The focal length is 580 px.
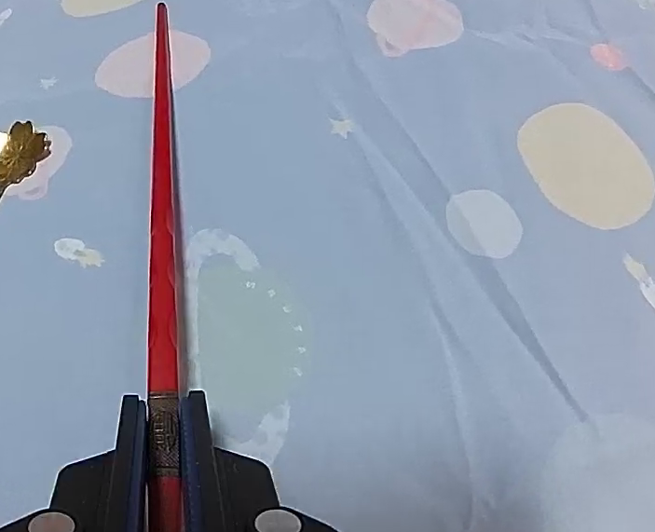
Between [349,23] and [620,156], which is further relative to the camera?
[349,23]

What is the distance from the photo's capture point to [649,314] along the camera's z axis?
150 mm

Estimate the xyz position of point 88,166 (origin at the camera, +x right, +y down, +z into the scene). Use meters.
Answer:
(-0.082, -0.035, 0.186)

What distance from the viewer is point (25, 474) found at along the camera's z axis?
0.126 metres

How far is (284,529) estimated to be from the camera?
0.246 feet

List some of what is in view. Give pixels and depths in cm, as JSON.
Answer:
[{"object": "spoon", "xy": [18, 156], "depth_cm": 18.3}, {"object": "red chopstick", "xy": [163, 206], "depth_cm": 16.2}]

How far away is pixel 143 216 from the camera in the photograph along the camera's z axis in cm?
17.3

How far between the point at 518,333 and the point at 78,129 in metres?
0.167

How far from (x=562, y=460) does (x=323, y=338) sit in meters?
0.070

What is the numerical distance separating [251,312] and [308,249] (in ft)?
0.083

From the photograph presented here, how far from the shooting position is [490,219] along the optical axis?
0.168 metres

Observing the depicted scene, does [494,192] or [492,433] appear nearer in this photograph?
[492,433]

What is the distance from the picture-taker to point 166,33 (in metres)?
0.229

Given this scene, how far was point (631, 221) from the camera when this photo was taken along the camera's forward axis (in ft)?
0.551

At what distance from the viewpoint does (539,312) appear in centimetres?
15.1

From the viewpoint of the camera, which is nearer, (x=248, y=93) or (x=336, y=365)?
(x=336, y=365)

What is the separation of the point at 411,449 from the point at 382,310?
0.124ft

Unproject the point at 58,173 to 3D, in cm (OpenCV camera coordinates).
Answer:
(-9.3, -3.3, 18.5)
